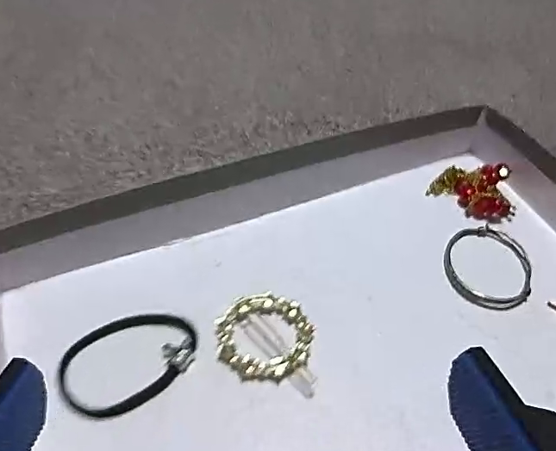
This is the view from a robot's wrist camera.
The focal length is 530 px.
Operator: What's the distance between point [478, 424] and point [44, 33]? [cm]
Robot: 44.9
Operator: Would you say point [478, 424] sits under 7 centimeters away from the camera?
Robot: no
Operator: What is the distance between the camera and point [151, 309]? [cm]
Robot: 22.6
Operator: Let me know the depth of point [378, 262]. [cm]
Robot: 25.2
Operator: How far is point [84, 281] located from point [378, 262]? [cm]
Robot: 14.0
Operator: please estimate depth for point [18, 59]
[cm]
Robot: 37.6
